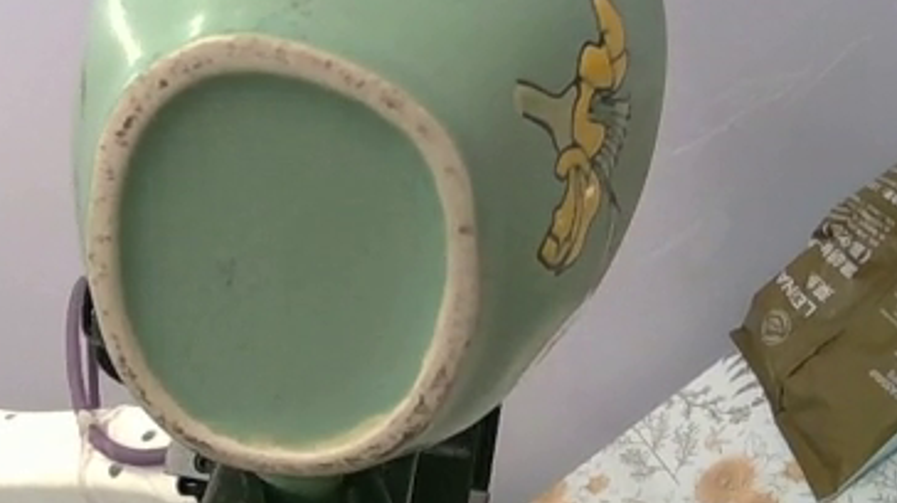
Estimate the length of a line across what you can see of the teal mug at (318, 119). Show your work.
True span ≈ 6.5 cm
Edge pixels: (83, 69), (642, 189)
Span in the image = √((642 − 83)² + (189 − 69)²) = 572 px
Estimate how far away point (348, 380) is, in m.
0.104
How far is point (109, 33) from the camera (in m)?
0.105
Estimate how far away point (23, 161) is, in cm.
74.2
